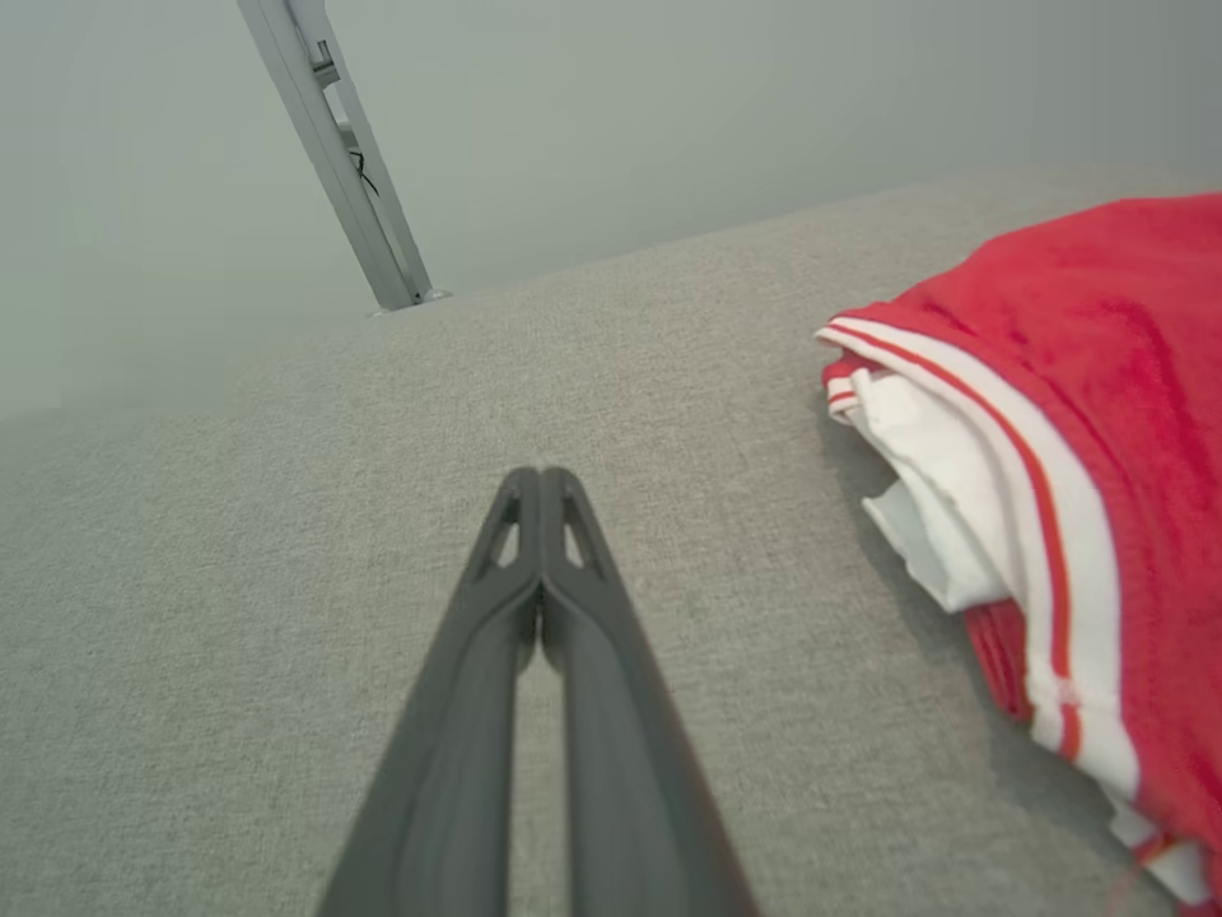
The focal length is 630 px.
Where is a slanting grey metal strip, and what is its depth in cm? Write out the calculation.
Position in the image: (346, 167)
Edges: (309, 160), (372, 132)
Size in the image = √((372 - 309)² + (160 - 132)²) = 69 px
True size ≈ 6.9 cm
Depth = focal length × true size / size in the image = 630 × 6.9 / 69 = 63.0 cm
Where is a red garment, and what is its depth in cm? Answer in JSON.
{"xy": [1200, 419], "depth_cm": 12.4}
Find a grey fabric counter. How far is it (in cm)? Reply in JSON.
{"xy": [92, 613], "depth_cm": 24.3}
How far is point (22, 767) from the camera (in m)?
0.196
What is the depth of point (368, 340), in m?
0.386
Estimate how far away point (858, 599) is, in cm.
17.0
